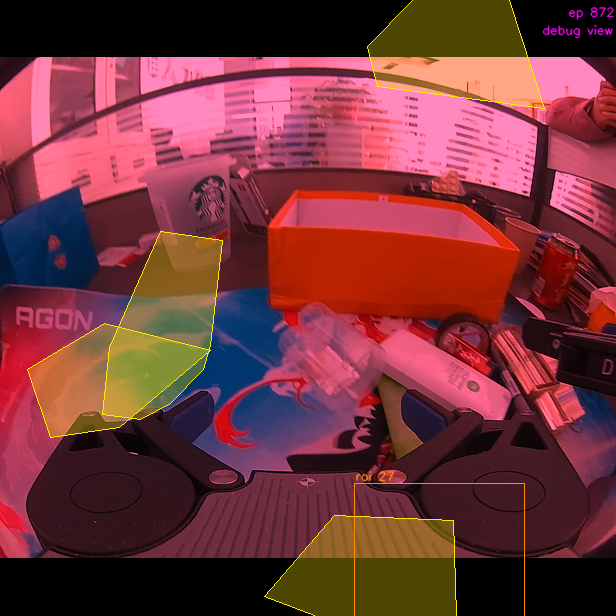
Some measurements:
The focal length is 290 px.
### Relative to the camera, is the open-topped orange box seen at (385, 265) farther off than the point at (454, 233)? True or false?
False

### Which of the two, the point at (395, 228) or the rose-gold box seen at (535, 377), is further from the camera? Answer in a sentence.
Depth comparison of the point at (395, 228) and the rose-gold box seen at (535, 377): the farther is the point at (395, 228).

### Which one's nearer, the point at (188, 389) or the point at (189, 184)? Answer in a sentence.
Of the point at (189, 184) and the point at (188, 389), the one nearer the lens is the point at (188, 389).

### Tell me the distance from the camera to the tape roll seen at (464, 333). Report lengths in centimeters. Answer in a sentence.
The distance between the camera and the tape roll seen at (464, 333) comes out to 25.4 centimetres.

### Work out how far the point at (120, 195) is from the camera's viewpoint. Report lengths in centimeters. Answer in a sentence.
The picture puts the point at (120, 195) at a depth of 50.7 centimetres.

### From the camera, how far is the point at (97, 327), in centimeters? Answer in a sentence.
From the look of it, the point at (97, 327) is 31.6 centimetres from the camera.

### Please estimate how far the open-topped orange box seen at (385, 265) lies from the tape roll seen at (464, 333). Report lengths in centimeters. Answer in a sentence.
Measured in 3D, the distance from the open-topped orange box seen at (385, 265) to the tape roll seen at (464, 333) is 10.7 centimetres.

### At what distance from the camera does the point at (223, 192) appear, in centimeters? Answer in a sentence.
The camera sees the point at (223, 192) at a depth of 40.1 centimetres.

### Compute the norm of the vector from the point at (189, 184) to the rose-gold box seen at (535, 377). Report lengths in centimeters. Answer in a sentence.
Measured point to point, the point at (189, 184) and the rose-gold box seen at (535, 377) are 47.5 centimetres apart.

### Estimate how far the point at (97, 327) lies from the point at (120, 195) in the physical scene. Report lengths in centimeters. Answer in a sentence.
The real-world distance between the point at (120, 195) and the point at (97, 327) is approximately 38.0 centimetres.

